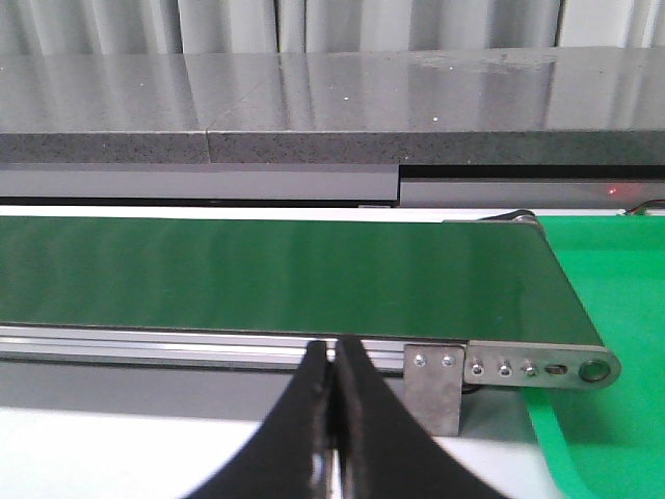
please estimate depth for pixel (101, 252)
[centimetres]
39.6 cm.
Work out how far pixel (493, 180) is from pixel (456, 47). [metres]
0.673 m.
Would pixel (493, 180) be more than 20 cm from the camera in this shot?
Yes.
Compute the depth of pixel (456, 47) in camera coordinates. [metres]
1.159 m.
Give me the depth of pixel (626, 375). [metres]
0.354 m.
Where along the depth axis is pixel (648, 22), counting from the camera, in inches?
41.5 in.
